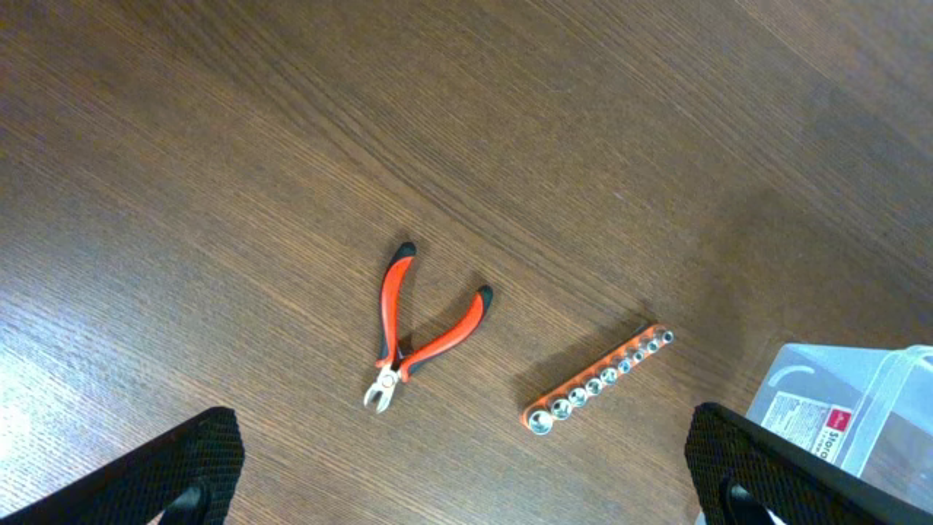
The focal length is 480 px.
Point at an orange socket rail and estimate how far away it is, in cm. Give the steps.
Location: (548, 409)
Opposite edges: (526, 427), (665, 327)
Span in the image = √((665 - 526)² + (427 - 327)²) = 171 px
Physical span ≈ 12.2 cm
Distance from the camera = focal length · physical span / span in the image = 480 · 12.2 / 171 = 34.2 cm
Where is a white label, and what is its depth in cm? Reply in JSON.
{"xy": [805, 420], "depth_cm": 30.3}
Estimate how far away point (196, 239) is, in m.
0.296
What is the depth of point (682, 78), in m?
0.358
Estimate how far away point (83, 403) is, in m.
0.282
